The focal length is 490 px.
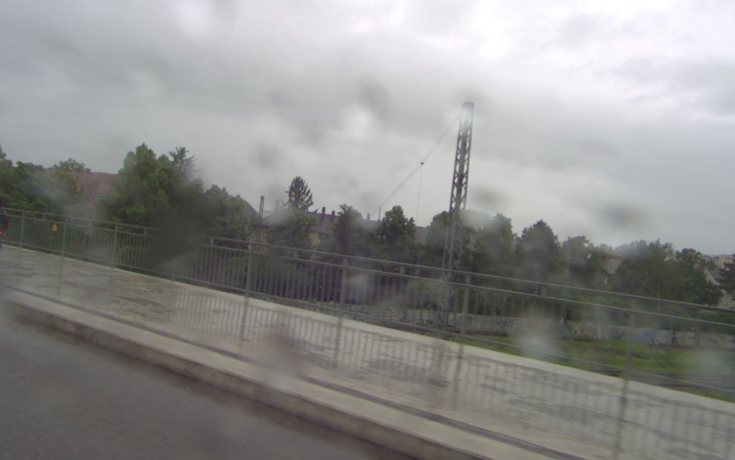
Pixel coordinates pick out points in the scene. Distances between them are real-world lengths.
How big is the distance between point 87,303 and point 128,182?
64760mm

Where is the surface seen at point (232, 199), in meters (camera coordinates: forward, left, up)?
(75.72, 21.28, 4.66)

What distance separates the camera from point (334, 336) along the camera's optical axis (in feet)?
25.3

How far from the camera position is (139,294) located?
906cm

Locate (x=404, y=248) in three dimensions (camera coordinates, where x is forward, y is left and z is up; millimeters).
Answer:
(80212, -5824, -2900)

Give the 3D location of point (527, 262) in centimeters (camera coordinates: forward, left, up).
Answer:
(8000, -2514, -502)

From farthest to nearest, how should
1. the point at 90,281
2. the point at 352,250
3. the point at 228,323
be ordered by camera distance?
the point at 352,250
the point at 90,281
the point at 228,323

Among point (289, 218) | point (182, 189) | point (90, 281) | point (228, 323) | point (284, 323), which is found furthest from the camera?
point (289, 218)

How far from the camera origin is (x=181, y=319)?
7.22 m

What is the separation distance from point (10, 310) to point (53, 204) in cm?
5781

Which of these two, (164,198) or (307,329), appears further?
(164,198)

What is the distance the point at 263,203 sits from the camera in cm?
5913

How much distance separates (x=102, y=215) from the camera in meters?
66.0

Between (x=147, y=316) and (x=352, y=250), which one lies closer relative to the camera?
(x=147, y=316)

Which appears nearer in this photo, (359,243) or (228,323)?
(228,323)

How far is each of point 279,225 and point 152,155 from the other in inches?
836

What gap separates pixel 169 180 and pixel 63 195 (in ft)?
49.2

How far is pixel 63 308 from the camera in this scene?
6.68 metres

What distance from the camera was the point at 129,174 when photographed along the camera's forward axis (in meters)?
65.4

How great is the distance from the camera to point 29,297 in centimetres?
721

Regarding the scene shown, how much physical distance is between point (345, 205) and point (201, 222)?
885 inches

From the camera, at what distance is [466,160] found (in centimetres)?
1979

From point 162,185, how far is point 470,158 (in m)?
62.1
